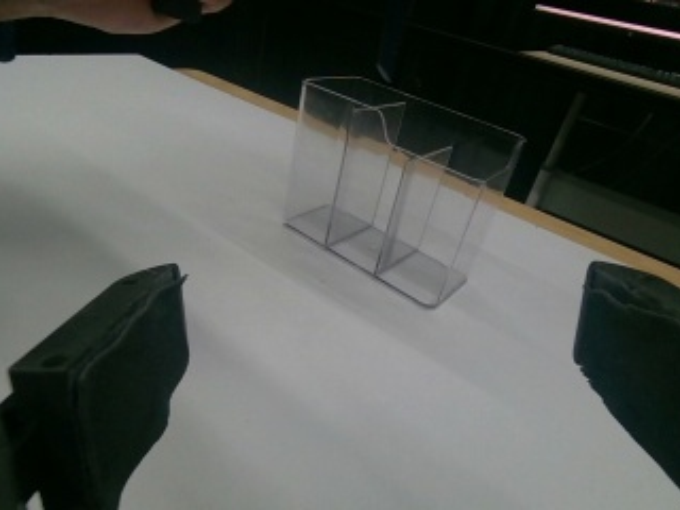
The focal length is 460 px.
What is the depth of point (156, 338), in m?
0.075
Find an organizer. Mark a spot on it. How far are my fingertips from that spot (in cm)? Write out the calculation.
Where the fingertips would meet: pixel (377, 290), depth ≈ 11.2 cm
Organizer: pixel (402, 164), depth ≈ 25.3 cm
Ahead = object depth − fingertip depth = 25.3 − 11.2 = 14.1 cm
Right of the fingertips ≈ 2.5 cm
Down from the fingertips ≈ -5.9 cm
Distance = √(ahead² + right² + down²) = √(14.1² + 2.5² + (-5.9)²) = 15.5 cm
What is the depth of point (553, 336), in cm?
28.2
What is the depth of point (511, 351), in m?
0.261
